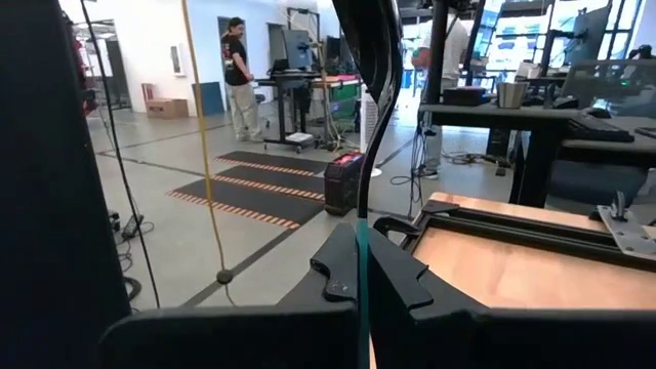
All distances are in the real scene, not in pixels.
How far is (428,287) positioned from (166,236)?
2.40 metres

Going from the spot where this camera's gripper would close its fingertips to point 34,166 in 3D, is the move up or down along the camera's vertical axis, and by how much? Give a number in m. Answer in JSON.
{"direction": "up", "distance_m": 0.076}

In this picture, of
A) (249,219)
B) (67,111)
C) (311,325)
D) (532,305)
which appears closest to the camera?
(311,325)

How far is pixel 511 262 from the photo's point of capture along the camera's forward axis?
1.624ft

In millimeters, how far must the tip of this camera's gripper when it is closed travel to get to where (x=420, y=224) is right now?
491

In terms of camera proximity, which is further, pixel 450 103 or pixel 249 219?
pixel 249 219

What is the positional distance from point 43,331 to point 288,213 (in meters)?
1.62

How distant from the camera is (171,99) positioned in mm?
5334

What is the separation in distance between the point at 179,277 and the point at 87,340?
2.286ft

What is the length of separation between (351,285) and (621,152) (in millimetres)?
1131

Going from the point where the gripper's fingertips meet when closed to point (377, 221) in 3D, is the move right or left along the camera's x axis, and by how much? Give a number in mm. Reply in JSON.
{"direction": "right", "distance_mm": 70}

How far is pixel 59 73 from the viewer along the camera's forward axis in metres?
0.92

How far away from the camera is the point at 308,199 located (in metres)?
2.69

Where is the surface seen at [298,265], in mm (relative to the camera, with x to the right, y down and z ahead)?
(-176, 431, 1835)

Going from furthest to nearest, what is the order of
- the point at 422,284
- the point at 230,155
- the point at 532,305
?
the point at 230,155
the point at 532,305
the point at 422,284

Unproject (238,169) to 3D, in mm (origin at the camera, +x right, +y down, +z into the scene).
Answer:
(-948, -187, 3410)

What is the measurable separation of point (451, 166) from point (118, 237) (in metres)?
2.95

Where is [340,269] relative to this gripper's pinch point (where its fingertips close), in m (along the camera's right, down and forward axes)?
(-0.008, -0.001, -0.035)

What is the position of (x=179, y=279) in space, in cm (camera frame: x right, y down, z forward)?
(-79.5, 48.2, 174.0)

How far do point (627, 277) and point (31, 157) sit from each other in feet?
4.23

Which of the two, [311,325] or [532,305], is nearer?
[311,325]

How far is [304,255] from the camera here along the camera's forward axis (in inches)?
76.14

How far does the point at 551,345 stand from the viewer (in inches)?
1.40

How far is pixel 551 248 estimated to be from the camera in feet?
1.71

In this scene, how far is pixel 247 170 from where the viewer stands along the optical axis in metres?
3.37

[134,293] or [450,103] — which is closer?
[450,103]

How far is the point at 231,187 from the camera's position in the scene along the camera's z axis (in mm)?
2959
